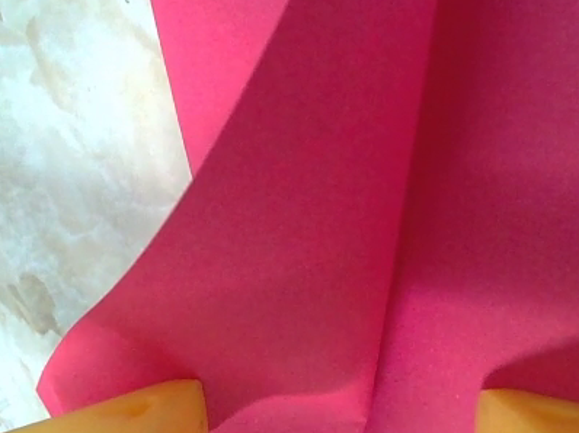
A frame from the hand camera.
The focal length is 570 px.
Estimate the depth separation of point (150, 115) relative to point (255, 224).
Point (150, 115) is 45 millimeters farther back.
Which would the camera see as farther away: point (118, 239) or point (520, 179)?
Point (118, 239) is the more distant one.
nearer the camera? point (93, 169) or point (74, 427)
Point (74, 427) is in front.
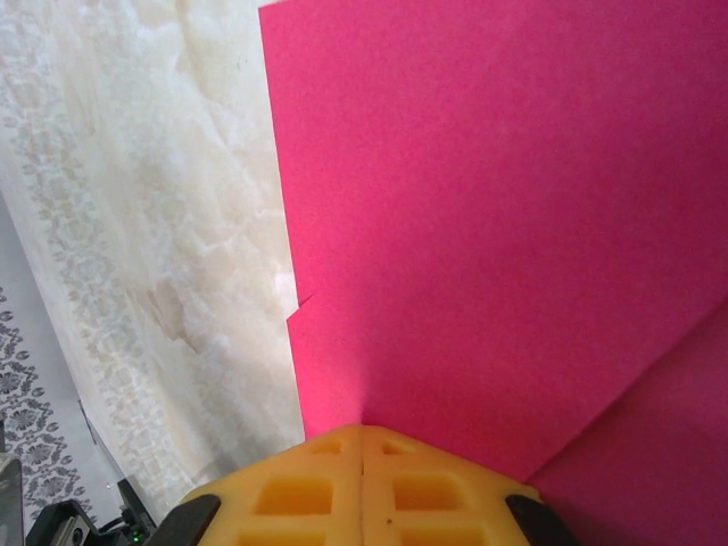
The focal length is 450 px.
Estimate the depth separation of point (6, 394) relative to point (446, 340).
Point (6, 394) is 508 millimeters farther back.
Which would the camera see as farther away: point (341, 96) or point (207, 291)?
Point (207, 291) is the more distant one.
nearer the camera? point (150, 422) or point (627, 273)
Point (627, 273) is in front.
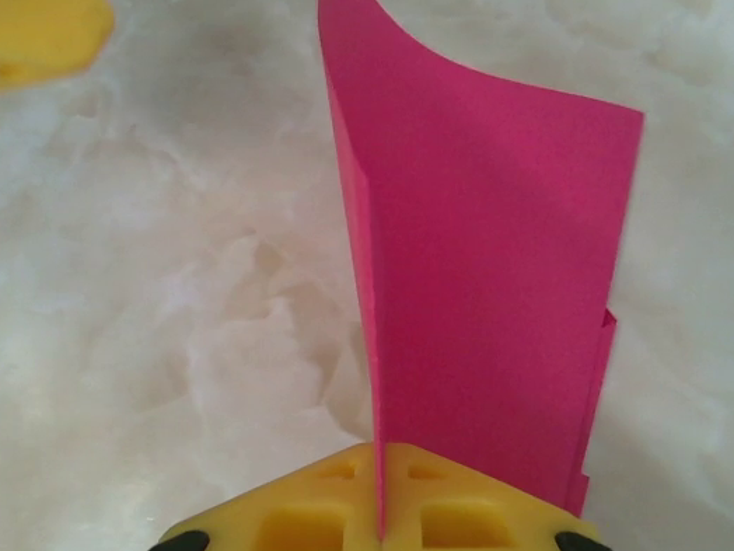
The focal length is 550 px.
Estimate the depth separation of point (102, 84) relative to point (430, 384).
Point (102, 84) is 64 millimeters farther back.
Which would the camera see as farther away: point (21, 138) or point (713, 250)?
Point (21, 138) is the more distant one.
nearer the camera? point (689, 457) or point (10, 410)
Point (689, 457) is in front.
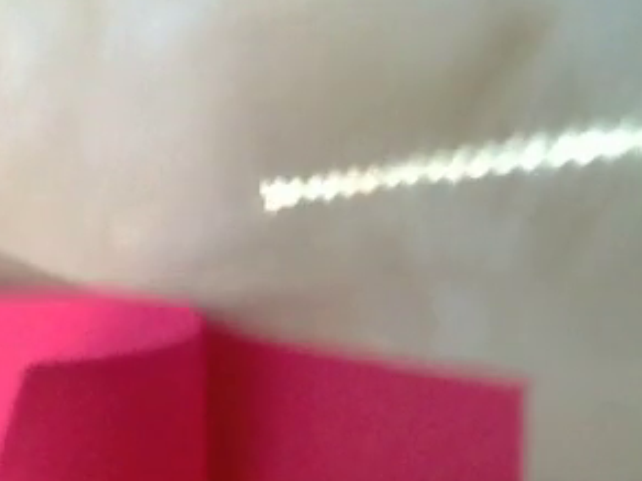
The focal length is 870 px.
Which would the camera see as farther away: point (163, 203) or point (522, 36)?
Point (163, 203) is the more distant one.
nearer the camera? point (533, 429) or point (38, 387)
Point (533, 429) is in front.
